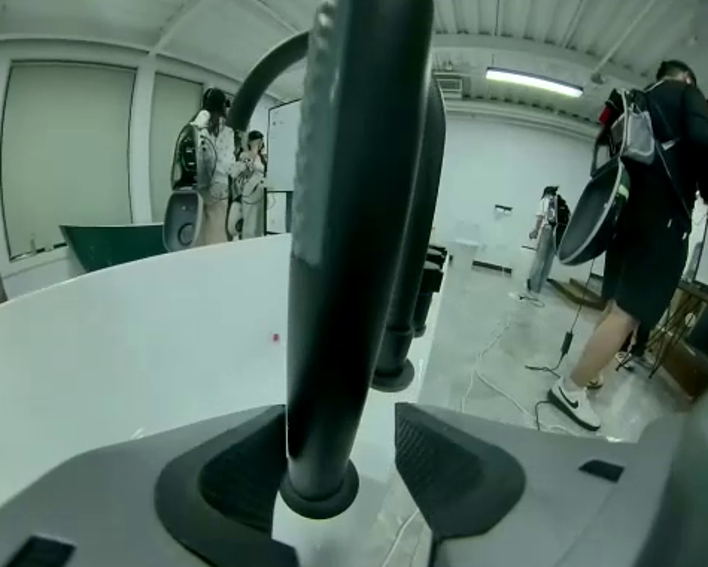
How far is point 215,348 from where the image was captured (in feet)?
3.16

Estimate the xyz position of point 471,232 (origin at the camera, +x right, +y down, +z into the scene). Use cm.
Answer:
(264.2, -117.4, 474.9)

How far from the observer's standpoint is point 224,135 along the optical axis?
1.74 meters

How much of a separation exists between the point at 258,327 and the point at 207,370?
1.202ft

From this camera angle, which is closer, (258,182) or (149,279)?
(149,279)

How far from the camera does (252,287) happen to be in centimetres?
116.0

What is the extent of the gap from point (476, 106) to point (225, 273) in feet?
18.88

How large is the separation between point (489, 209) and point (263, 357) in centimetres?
547.7

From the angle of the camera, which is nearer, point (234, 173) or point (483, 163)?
point (234, 173)

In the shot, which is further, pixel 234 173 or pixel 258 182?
pixel 258 182

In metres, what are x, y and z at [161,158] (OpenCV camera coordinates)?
(-3.453, -2.355, 3.046)

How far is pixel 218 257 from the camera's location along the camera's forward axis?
0.98m

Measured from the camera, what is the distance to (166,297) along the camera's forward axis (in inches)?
29.83

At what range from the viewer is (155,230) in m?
2.54

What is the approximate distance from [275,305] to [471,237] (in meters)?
4.82

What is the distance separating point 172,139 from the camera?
10.165 ft

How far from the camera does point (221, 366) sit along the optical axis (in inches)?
38.82
